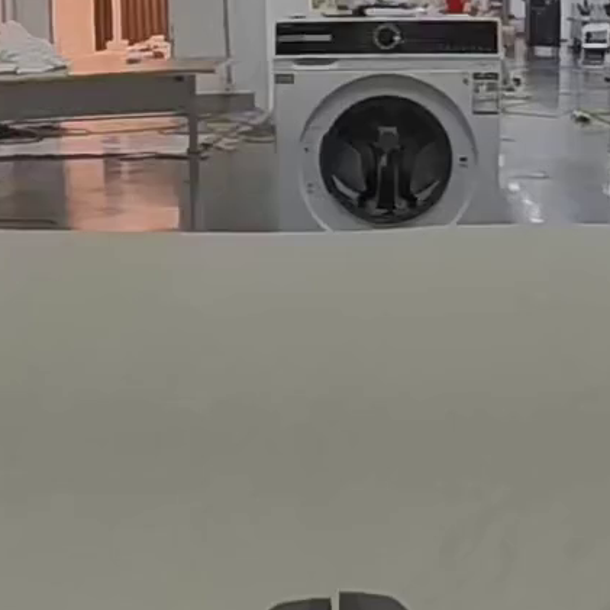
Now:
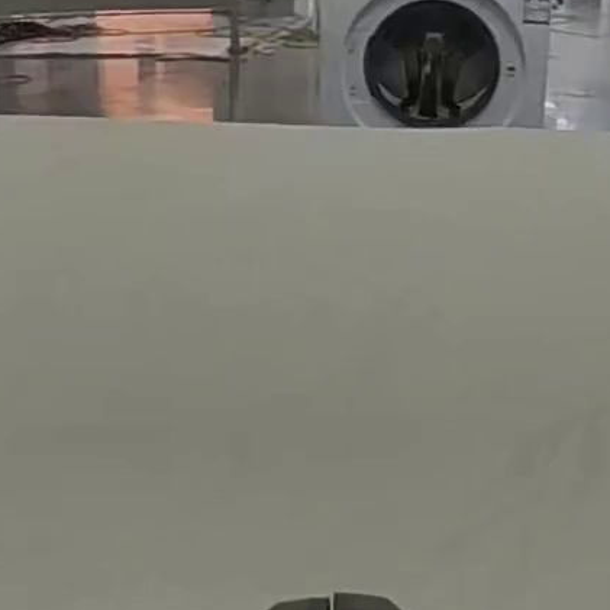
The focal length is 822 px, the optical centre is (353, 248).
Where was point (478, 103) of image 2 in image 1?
[434, 194]
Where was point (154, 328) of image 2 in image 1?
[111, 440]
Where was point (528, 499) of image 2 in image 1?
[450, 586]
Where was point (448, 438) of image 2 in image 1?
[378, 533]
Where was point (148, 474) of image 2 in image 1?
[106, 576]
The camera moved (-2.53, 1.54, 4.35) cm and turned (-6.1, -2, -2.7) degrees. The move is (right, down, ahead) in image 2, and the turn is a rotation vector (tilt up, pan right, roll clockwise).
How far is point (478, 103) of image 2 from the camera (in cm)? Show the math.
Same point in image 1: (434, 194)
Lens distortion: small
Without the rotation = (434, 194) rotated by (6.1, 2, 2.7) degrees = (469, 109)
Disparity in x = 469 - 478 = -9 px, too small to triangulate
Depth by eye: about 212.1 cm
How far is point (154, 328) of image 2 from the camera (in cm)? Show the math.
Same point in image 1: (111, 440)
Lens distortion: too large to triangulate
Depth by eye: about 51.7 cm
